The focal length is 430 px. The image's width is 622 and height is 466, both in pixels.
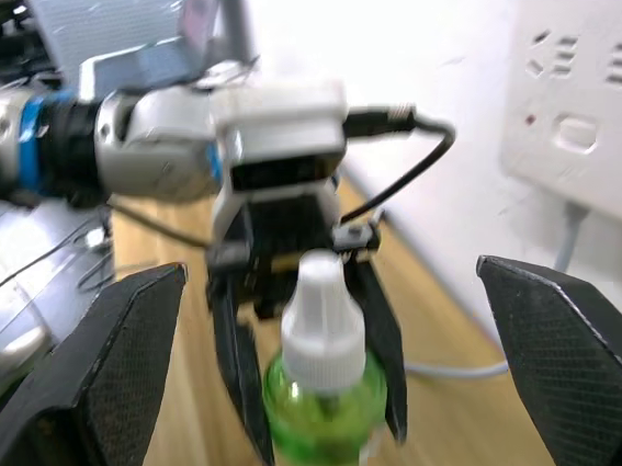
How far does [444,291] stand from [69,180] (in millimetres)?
326

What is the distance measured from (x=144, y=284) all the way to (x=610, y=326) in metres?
0.082

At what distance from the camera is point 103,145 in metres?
0.231

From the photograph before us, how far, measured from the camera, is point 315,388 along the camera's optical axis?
0.130 meters

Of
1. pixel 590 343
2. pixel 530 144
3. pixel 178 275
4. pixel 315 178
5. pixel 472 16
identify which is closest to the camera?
pixel 590 343

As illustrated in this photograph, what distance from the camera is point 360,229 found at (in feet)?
0.629

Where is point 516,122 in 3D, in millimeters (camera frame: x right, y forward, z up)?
(107, 224, 58)

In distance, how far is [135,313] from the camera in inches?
2.92

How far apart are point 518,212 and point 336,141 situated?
0.214 m

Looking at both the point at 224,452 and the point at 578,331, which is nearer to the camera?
the point at 578,331

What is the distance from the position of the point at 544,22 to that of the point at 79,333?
0.220 meters

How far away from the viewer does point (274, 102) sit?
141 mm

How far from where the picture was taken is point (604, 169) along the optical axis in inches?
7.62

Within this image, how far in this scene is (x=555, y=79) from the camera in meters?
0.198

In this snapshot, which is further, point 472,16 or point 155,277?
point 472,16

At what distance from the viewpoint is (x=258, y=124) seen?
0.143m

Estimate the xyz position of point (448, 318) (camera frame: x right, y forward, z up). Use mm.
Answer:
(121, 381, -76)

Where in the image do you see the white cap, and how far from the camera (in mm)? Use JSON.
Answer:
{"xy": [324, 324], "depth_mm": 121}
